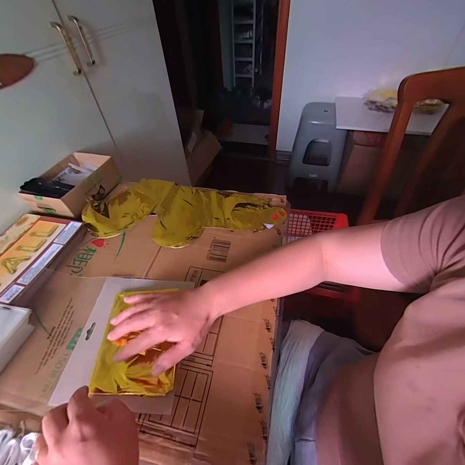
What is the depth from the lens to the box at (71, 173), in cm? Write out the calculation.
Opposite edges: (32, 211), (113, 158)
Real size parallel to the image plane ≈ 23.9 cm
Size in pixels = √((113 - 32)² + (211 - 158)²) = 97 px
Focal length ≈ 230 px
Distance = focal length · real size / size in pixels = 230 · 23.9 / 97 = 56.7 cm
